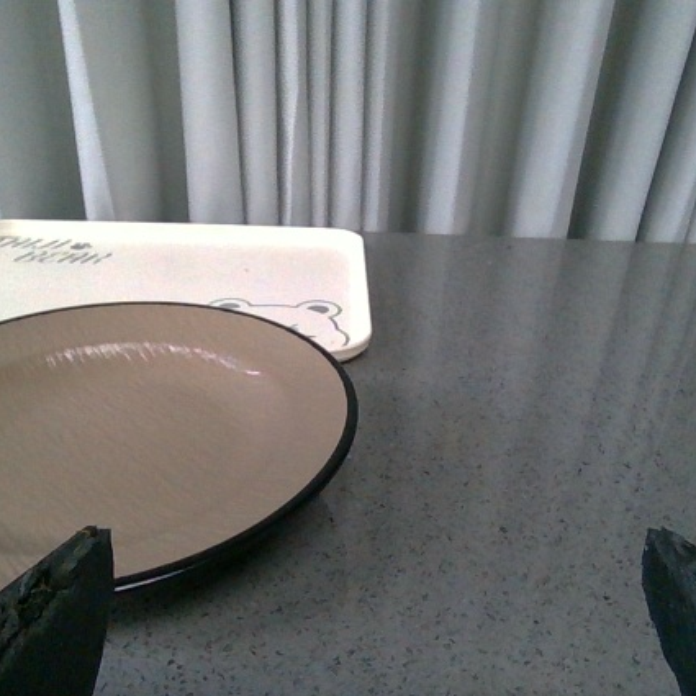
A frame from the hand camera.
Forward gap along the gripper's pointing direction between gripper tips and the round brown black-rimmed plate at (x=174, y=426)?
A) 0.330 m B) 0.198 m
B)
left or right to line up w/ the round brown black-rimmed plate?
A) left B) right
A)
